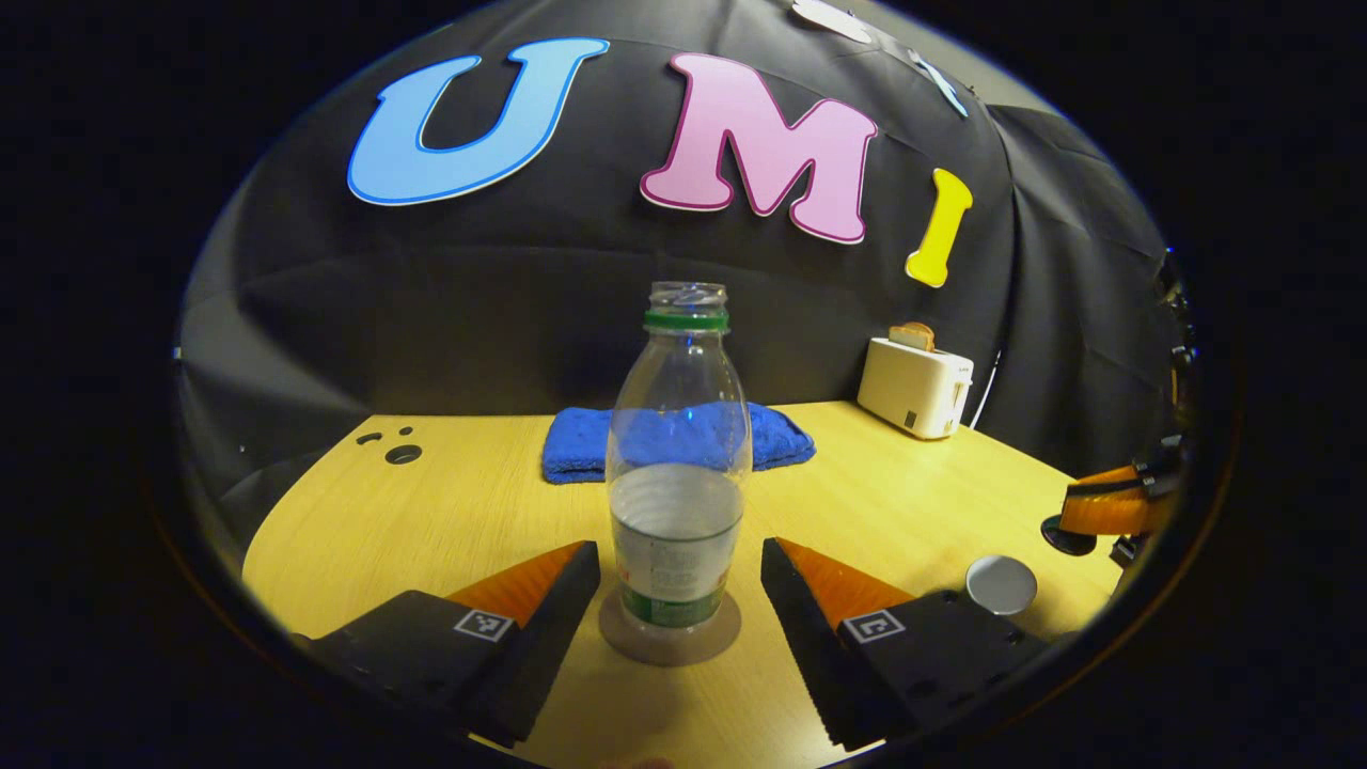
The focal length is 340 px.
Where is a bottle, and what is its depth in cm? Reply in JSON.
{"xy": [680, 457], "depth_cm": 11.1}
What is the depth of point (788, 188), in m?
0.336
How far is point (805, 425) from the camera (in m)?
0.471
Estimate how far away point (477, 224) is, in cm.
26.5
